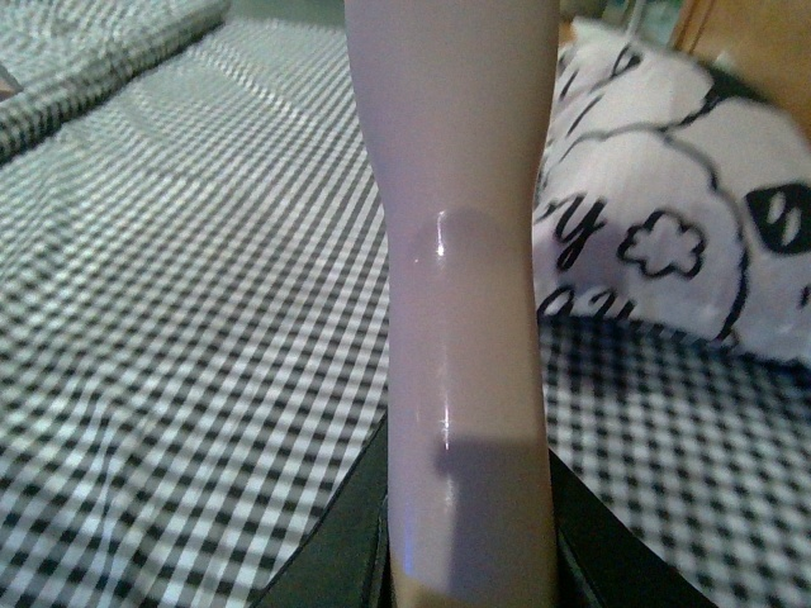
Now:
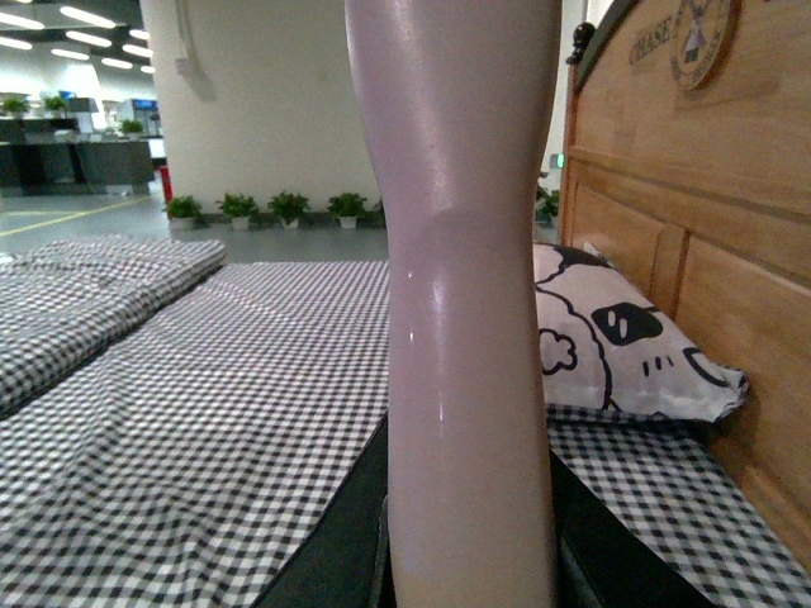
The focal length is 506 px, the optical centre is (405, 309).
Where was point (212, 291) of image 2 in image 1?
[206, 59]
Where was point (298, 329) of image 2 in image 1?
[308, 131]
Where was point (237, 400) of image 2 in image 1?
[214, 232]
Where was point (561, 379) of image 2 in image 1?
[669, 287]
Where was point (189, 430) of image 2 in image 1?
[146, 270]
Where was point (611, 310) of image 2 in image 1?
[779, 193]
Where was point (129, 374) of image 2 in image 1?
[82, 172]
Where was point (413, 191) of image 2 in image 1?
moved
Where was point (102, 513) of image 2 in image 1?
[10, 390]
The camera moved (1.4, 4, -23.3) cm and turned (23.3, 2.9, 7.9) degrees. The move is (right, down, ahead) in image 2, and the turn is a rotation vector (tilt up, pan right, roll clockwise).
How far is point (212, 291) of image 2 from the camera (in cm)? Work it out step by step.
Same point in image 1: (206, 59)
Lens distortion: small
Without the rotation = (206, 59) rotated by (-23.3, -2.9, -7.9) degrees = (179, 308)
Shift in x = 179 - 212 = -33 px
Pixels from centre = 179 - 405 = -226 px
Depth = (focal length × move right - pixels from centre × move ahead) / shift = (506 × 1.4 - (-226) × (-23.3)) / (-33) = (708.4 - 5265.8) / (-33) = -4557.4 / (-33) = 138.1 cm
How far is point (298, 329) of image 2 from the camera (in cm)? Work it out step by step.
Same point in image 1: (308, 131)
Lens distortion: small
Without the rotation = (308, 131) rotated by (-23.3, -2.9, -7.9) degrees = (278, 358)
Shift in y = 358 - 329 = 29 px
Pixels from centre = 358 - 309 = 49 px
Depth = (focal length × move down - pixels from centre × move ahead) / shift = (506 × 4 - 49 × (-23.3)) / 29 = (2024 - (-1141.7)) / 29 = 3165.7 / 29 = 109.2 cm
